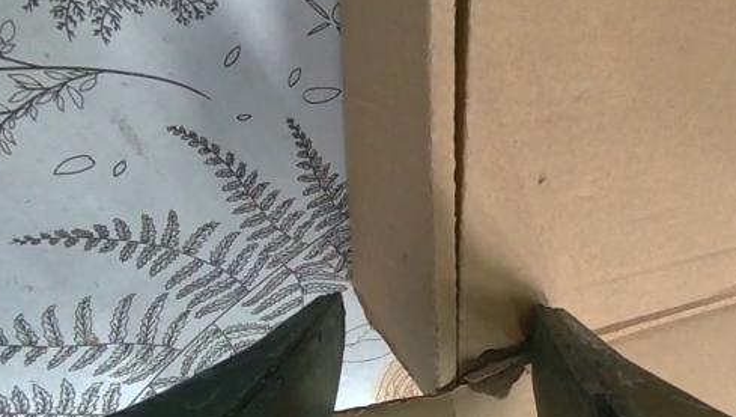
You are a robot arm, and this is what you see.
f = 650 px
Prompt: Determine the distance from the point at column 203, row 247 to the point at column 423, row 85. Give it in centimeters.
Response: 8.5 centimeters

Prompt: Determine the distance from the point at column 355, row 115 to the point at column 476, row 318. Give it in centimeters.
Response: 5.9 centimeters

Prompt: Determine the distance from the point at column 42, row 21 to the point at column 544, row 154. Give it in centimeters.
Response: 10.7 centimeters

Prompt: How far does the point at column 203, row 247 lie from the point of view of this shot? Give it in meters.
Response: 0.174 meters

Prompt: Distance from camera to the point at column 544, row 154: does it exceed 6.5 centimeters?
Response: yes

